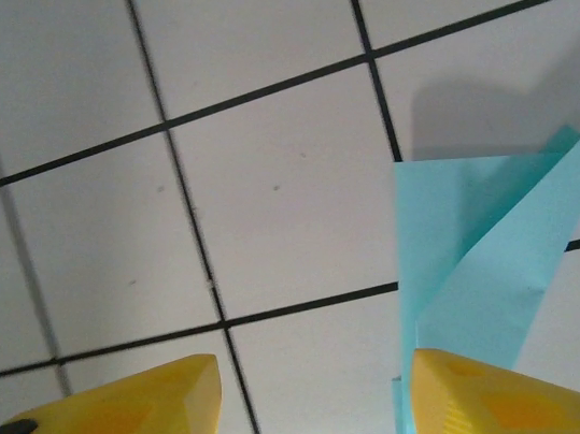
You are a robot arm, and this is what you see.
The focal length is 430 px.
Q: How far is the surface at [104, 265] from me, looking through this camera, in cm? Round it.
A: 22 centimeters
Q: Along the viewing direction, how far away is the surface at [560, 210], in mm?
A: 165 millimeters
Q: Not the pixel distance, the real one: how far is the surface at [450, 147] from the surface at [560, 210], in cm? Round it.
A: 5 centimeters
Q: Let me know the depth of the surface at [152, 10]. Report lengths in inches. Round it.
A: 8 inches
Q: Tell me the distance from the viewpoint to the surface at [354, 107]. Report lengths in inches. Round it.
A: 7 inches
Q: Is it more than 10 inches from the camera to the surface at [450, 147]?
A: nope
